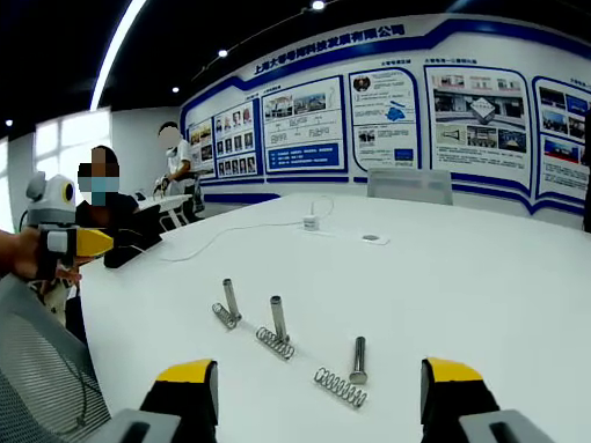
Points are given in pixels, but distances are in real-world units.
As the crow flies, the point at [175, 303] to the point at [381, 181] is 107 cm.
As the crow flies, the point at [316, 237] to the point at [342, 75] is 225 cm.
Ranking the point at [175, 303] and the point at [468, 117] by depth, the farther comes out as the point at [468, 117].
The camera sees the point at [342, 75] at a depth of 217 cm.
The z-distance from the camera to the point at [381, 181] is 115 cm.
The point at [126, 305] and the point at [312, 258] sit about 37 cm from each other.
